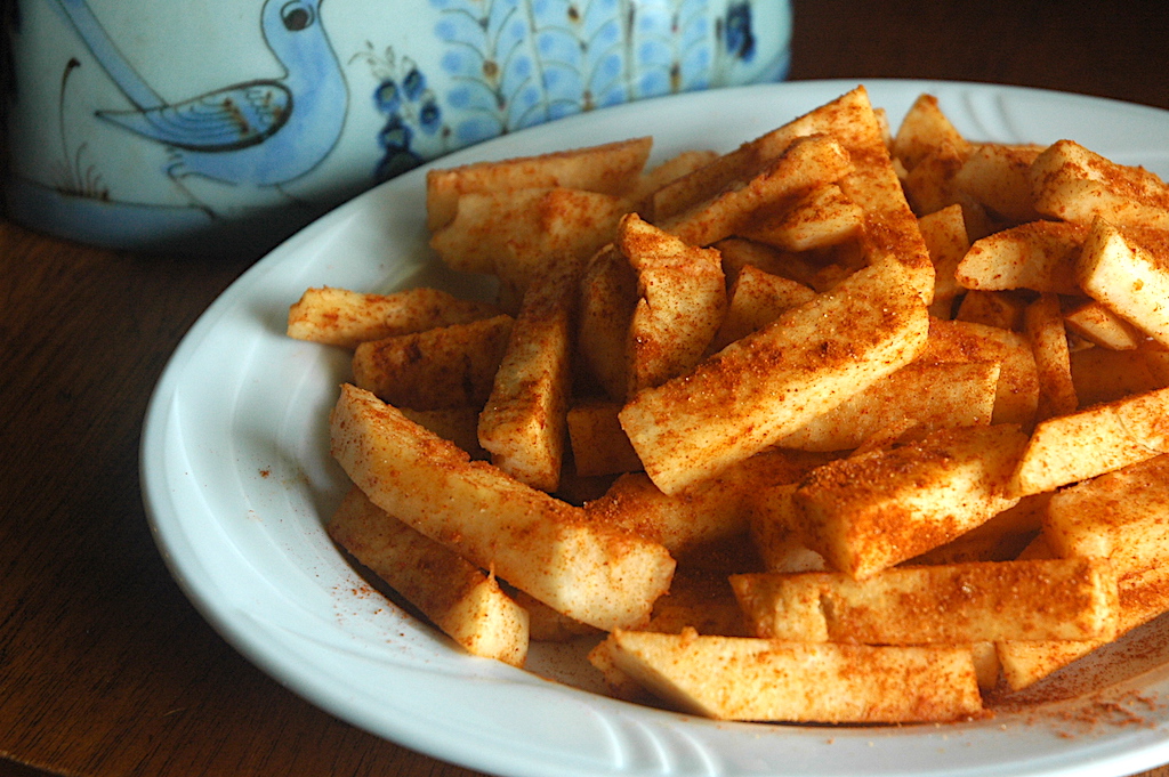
**I want to know how far the cut vegetable stick at (x=799, y=679) is from the camera. Give it in mm. No need to be exact. Number only.**
318

**Are the camera and pixel (x=853, y=402) less than 580 mm apart? Reply YES or NO.**
YES.

**Roughly how far is pixel (x=1131, y=277) from the cut vegetable stick at (x=799, y=679) in the actual scene, in mm? No need to be exact. Number only.**
109

**What's the distance from my viewpoint to pixel (x=1131, y=277), in mm? No need to be exact. Number only.**
349

**Give me the depth of pixel (x=37, y=532). Give it in mm. No need to be exact. Number only.**
390

**the depth at pixel (x=916, y=615), in mm? No need to be exact. Number only.**
325

**What's the 3D distance pixel (x=916, y=615) to pixel (x=37, y=532), in mm? No need to be exact. Number only.**
199

